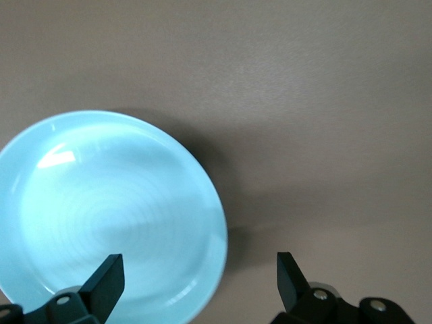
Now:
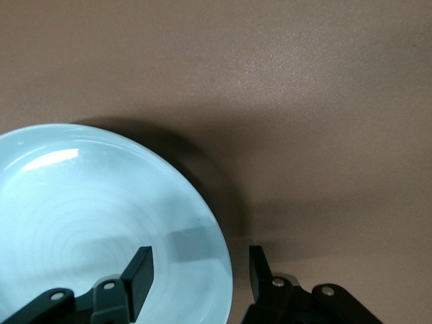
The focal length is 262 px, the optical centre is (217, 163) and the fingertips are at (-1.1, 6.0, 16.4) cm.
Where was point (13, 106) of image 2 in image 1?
[48, 97]
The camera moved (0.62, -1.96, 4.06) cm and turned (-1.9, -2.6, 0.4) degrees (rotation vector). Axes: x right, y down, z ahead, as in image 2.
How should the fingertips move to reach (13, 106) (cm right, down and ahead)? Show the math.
In image 1: (48, 97)
Lens distortion: small
With the camera's turn undone = (48, 97) rotated by (1.9, 2.6, -0.4) degrees = (63, 91)
Shift in x = 63 - 13 = 50 px
Pixels from centre = 63 - 217 = -154 px
Depth = (focal length * move right - pixels from centre * move ahead) / shift = (262 * 0.62 - (-154) * 4.06) / 50 = (162.44 - (-625.24)) / 50 = 787.68 / 50 = 15.8 cm
Right of the camera: about -12.5 cm
Down from the camera: about -3.4 cm
Offset = (right, down, depth) - fingertips = (-12.5, -3.4, 15.8) - (-1.1, 6.0, 16.4) = (-11.4, -9.4, -0.6) cm
Would the fingertips close on that exact spot? no
